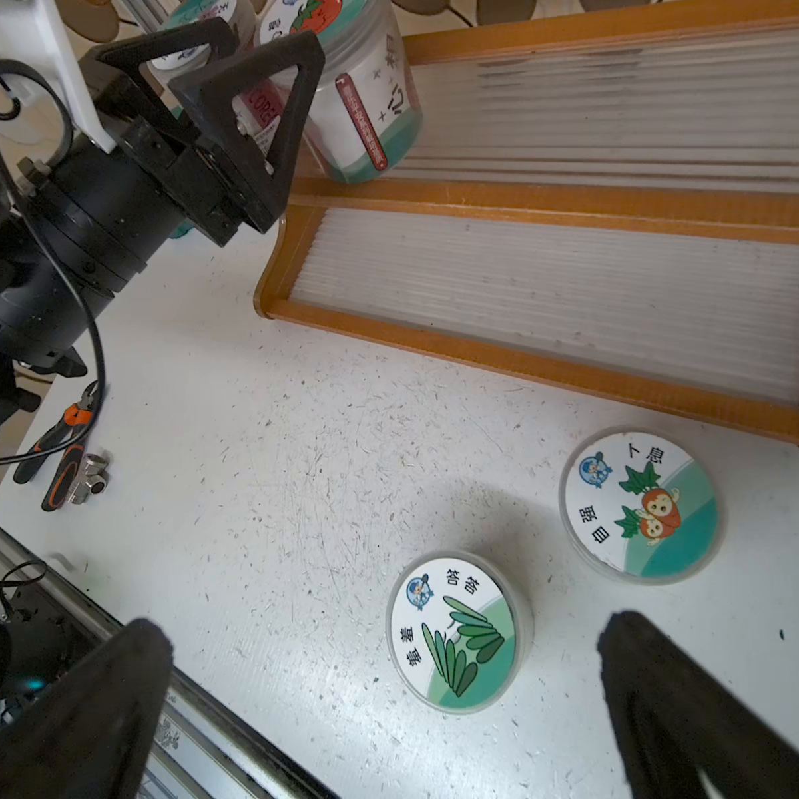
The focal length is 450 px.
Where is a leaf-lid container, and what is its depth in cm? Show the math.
Location: (455, 633)
Endpoints: (390, 601), (517, 661)
Apparent span = √((517 - 390)² + (661 - 601)²) = 140 px
True span ≈ 7.9 cm
Depth = focal length × true span / apparent span = 450 × 7.9 / 140 = 25.4 cm
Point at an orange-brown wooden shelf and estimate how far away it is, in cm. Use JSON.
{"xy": [521, 359], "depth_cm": 38.7}
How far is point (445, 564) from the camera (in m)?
0.280
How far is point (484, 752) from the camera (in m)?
0.313
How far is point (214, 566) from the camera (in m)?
0.446
